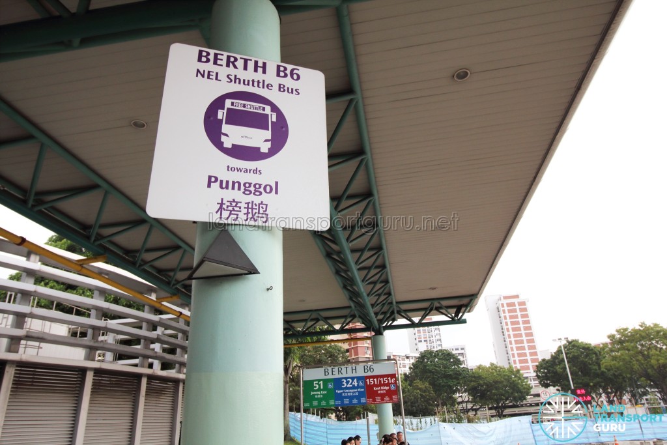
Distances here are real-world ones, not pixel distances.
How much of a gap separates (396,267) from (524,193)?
456 cm

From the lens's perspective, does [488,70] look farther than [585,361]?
No

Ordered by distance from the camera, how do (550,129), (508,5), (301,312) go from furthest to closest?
1. (301,312)
2. (550,129)
3. (508,5)

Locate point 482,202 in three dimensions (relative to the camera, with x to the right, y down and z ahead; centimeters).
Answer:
(308, -42, 859)

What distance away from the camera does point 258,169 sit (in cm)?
224

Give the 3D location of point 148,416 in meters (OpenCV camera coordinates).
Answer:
(-4.52, 4.72, 10.16)

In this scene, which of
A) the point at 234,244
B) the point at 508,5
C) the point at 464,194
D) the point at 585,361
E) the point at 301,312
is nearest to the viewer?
the point at 234,244

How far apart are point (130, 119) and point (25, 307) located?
4.35 metres

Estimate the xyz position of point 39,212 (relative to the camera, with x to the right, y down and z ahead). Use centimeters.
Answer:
(-550, -18, 779)

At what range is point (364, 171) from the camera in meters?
7.49

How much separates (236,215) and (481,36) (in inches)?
166

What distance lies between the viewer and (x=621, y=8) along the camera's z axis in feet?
15.2

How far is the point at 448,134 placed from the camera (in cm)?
657

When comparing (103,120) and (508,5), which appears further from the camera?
(103,120)

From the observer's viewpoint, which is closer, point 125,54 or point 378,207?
point 125,54

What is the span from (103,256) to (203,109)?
8289 mm

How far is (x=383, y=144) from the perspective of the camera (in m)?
6.71

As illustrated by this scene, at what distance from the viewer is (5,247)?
29.0 ft

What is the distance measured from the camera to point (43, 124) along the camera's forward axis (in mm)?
5965

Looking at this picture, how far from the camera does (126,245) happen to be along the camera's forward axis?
32.6ft

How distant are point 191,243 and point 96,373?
10.9 ft

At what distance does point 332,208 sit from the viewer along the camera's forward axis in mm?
7141

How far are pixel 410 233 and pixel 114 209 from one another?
6.35m
